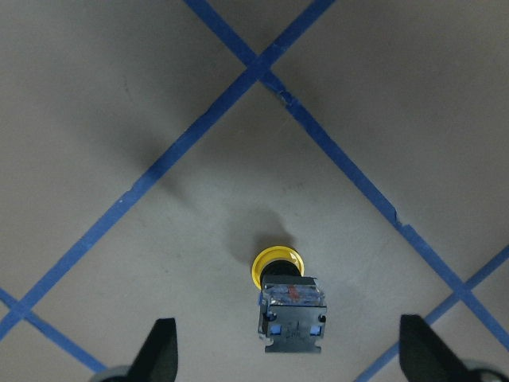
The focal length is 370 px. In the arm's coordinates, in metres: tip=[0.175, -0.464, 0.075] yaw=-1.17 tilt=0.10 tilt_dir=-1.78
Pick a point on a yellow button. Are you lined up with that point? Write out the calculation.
Yellow button: at (273, 252)
Where the gripper would land: (269, 270)
Gap right in the image ≈ 0.006 m
Gap up in the image ≈ 0.001 m
Image right, in the arm's axes = (cos(yaw), sin(yaw)) = (cos(-1.17), sin(-1.17)) = (0.390, -0.921)
Image up, in the arm's axes = (-sin(yaw), cos(yaw)) = (0.921, 0.390)
Move = gap right * image right + gap up * image up = 0.006 * (0.390, -0.921) + 0.001 * (0.921, 0.390) = (0.003, -0.005) m
Goal = tip + move = (0.175, -0.464) + (0.003, -0.005) = (0.178, -0.469) m
Distance to move = sqrt(0.003^2 + (-0.005)^2) = 0.006 m
Lined up (within 0.02 m)? 0.006 < 0.02, so yes
